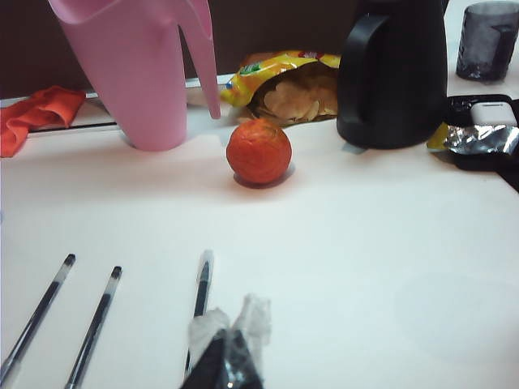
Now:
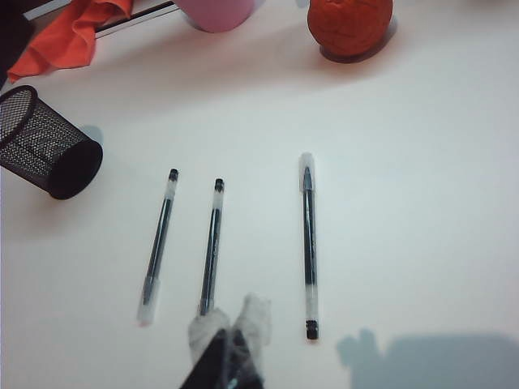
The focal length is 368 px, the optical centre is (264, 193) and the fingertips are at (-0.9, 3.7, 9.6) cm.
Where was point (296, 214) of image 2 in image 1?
[188, 302]
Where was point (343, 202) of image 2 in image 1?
[234, 294]
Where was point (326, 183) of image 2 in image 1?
[222, 277]
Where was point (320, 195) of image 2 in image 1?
[215, 287]
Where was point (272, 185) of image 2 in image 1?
[170, 276]
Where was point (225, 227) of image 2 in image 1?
[113, 312]
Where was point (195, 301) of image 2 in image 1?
[58, 388]
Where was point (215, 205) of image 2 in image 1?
[107, 290]
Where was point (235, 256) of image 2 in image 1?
[116, 339]
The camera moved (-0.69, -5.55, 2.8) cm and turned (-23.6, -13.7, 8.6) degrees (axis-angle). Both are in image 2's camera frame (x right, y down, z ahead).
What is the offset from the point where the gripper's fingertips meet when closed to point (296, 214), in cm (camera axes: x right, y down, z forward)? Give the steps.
Same point in image 1: (188, 302)
Lens distortion: small
Without the rotation = (188, 302) rotated by (23.6, 13.7, -8.6) degrees = (284, 150)
Disparity in y = 150 − 214 = -64 px
Pixels from centre = 150 − 193 = -43 px
Depth = (focal length × move down − pixels from centre × move ahead) ÷ disparity = (368 × (-5.55) − (-43) × 2.8) ÷ (-64) = (-2042.4 − (-120.4)) ÷ (-64) = -1922 ÷ (-64) = 30.0 cm
Right of the camera = (x − centre x) × depth ÷ focal length = (296 − 264) × 30.0 ÷ 368 = 2.6 cm
Down from the camera = (y − centre y) × depth ÷ focal length = (214 − 193) × 30.0 ÷ 368 = 1.7 cm
Offset = (right, down, depth) − fingertips = (2.6, 1.7, 30.0) − (-0.9, 3.7, 9.6) = (3.5, -2.0, 20.4) cm
Between the fingers? no
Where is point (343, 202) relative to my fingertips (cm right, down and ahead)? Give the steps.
Same point in image 1: (234, 294)
Lens distortion: small
Without the rotation = (234, 294) rotated by (23.6, 13.7, -8.6) degrees = (327, 136)
Disparity in y = 136 − 202 = -66 px
Pixels from centre = 136 − 193 = -57 px
Depth = (focal length × move down − pixels from centre × move ahead) ÷ disparity = (368 × (-5.55) − (-57) × 2.8) ÷ (-66) = (-2042.4 − (-159.6)) ÷ (-66) = -1882.8 ÷ (-66) = 28.5 cm
Right of the camera = (x − centre x) × depth ÷ focal length = (343 − 264) × 28.5 ÷ 368 = 6.1 cm
Down from the camera = (y − centre y) × depth ÷ focal length = (202 − 193) × 28.5 ÷ 368 = 0.7 cm
Offset = (right, down, depth) − fingertips = (6.1, 0.7, 28.5) − (-0.9, 3.7, 9.6) = (7.0, -3.0, 18.9) cm
Between the fingers? no
